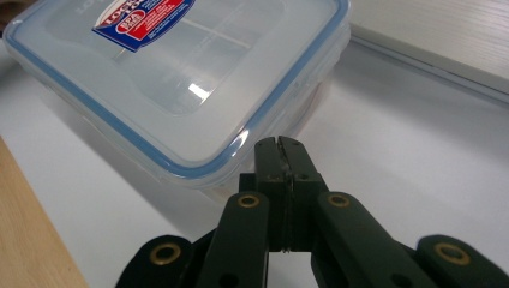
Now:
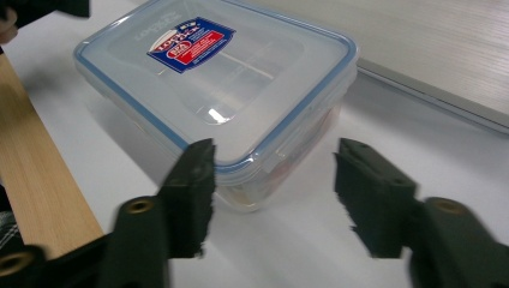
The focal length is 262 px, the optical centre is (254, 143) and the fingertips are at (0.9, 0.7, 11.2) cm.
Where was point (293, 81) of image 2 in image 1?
[274, 50]
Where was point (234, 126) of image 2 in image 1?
[205, 115]
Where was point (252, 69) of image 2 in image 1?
[223, 37]
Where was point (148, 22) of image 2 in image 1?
out of view
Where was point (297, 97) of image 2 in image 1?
[280, 72]
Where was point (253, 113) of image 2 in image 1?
[227, 94]
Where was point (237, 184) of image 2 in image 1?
[217, 185]
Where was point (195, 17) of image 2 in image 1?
out of view
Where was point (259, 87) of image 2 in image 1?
[233, 60]
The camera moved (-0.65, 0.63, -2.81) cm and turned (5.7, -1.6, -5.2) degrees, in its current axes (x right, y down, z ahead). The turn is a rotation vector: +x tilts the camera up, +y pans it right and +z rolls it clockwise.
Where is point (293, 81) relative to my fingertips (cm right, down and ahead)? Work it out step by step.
In image 1: (274, 50)
Lens distortion: small
With the camera's turn undone = (274, 50) rotated by (-5.7, 1.6, 5.2) degrees = (288, 81)
Disparity in x = 288 − 293 = -5 px, too small to triangulate
Depth ≈ 15.1 cm
Right of the camera = (x − centre x) × depth ÷ focal length = (293 − 254) × 15.1 ÷ 262 = 2.2 cm
Down from the camera = (y − centre y) × depth ÷ focal length = (81 − 143) × 15.1 ÷ 262 = -3.6 cm
From the fingertips = (right, down, depth) − fingertips = (2.2, -3.6, 15.1) − (0.9, 0.7, 11.2) = (1.3, -4.3, 3.9) cm
Between the fingers? no
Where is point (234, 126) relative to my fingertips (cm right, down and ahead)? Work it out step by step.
In image 1: (205, 115)
Lens distortion: small
With the camera's turn undone = (205, 115) rotated by (-5.7, 1.6, 5.2) degrees = (214, 137)
Disparity in x = 214 − 234 = -20 px
Pixels from centre = 214 − 254 = -40 px
Depth = (focal length × move right − pixels from centre × move ahead) ÷ disparity = (262 × (-0.65) − (-40) × (-2.81)) ÷ (-20) = (-170.3 − 112.4) ÷ (-20) = -282.7 ÷ (-20) = 14.1 cm
Right of the camera = (x − centre x) × depth ÷ focal length = (234 − 254) × 14.1 ÷ 262 = -1.1 cm
Down from the camera = (y − centre y) × depth ÷ focal length = (126 − 143) × 14.1 ÷ 262 = -0.9 cm
From the fingertips = (right, down, depth) − fingertips = (-1.1, -0.9, 14.1) − (0.9, 0.7, 11.2) = (-2.0, -1.6, 2.9) cm
Between the fingers? no
